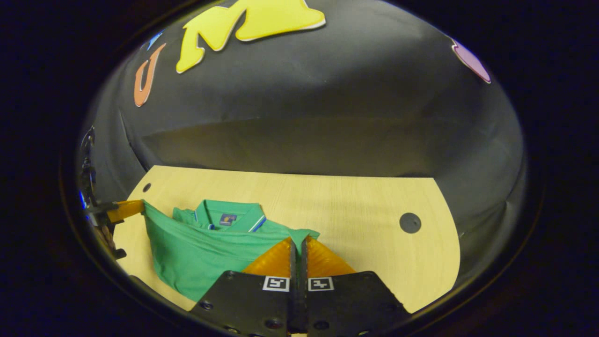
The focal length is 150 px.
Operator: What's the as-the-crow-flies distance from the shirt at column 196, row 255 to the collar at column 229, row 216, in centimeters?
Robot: Close to 12.4 cm.
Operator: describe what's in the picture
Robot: A fisheye view of a gripper with orange fingers over a light wood table with a green collared shirt on it, and a black backdrop behind with colorful letters on it.
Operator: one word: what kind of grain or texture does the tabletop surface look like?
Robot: wood
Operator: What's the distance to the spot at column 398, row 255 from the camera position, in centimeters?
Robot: I'd say 18.2 cm.
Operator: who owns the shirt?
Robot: Can't tell who owns it from the photo.
